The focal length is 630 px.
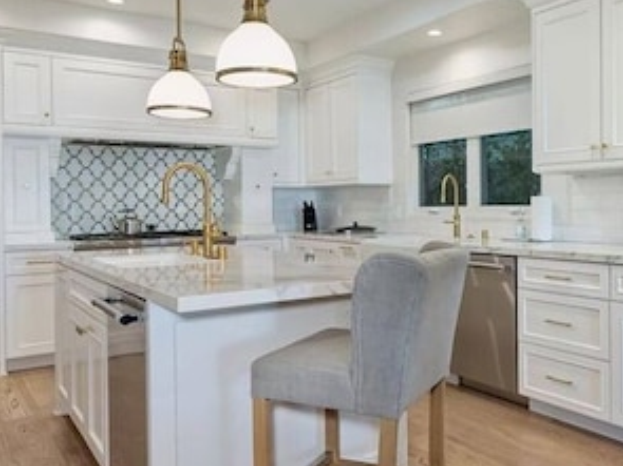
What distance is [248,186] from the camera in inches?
230

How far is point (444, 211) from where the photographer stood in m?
4.79

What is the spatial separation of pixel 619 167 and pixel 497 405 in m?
1.48

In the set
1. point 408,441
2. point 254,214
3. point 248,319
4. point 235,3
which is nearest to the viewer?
point 248,319

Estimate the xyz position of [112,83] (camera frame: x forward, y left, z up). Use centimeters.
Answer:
(511, 145, 114)

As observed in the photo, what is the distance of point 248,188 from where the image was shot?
5852 mm

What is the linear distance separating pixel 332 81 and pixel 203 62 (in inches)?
42.1

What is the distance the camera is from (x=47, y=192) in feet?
16.4

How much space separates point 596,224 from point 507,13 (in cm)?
148

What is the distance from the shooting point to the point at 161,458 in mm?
2037

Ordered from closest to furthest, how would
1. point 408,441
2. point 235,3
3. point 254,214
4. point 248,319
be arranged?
point 248,319
point 408,441
point 235,3
point 254,214

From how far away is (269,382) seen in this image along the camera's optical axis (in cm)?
186

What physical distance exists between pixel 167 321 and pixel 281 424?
55 centimetres

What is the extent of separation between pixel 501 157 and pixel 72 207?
3.38 meters

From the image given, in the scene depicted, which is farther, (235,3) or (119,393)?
(235,3)

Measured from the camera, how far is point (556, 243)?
3.49 m

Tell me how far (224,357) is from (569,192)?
2.45 metres

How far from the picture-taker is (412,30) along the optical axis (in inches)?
171

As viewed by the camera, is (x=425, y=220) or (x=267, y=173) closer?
(x=425, y=220)

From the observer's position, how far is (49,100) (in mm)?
4907

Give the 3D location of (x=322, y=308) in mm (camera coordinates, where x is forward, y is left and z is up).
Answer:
(2301, -50, -268)

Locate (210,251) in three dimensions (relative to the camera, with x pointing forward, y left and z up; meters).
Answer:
(2.99, 0.43, -0.08)
